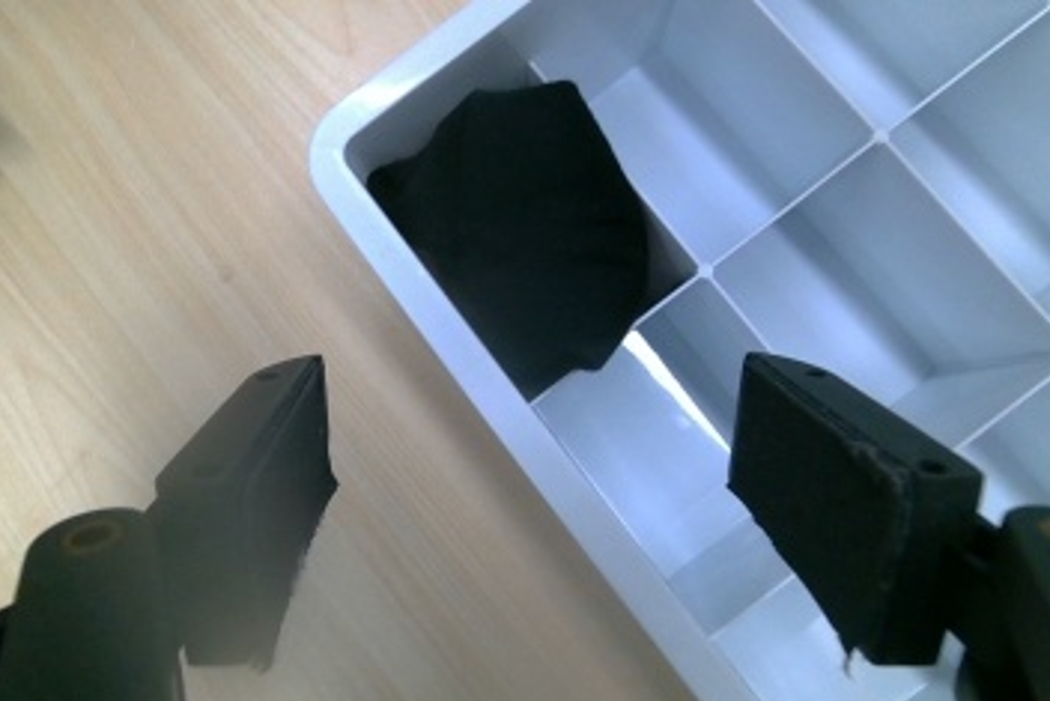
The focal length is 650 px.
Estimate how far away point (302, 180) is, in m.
0.236
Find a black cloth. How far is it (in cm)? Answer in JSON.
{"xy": [511, 204], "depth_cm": 17.1}
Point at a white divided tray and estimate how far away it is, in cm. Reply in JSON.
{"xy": [857, 141], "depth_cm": 17.6}
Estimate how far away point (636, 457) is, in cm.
21.8
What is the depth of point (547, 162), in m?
0.167
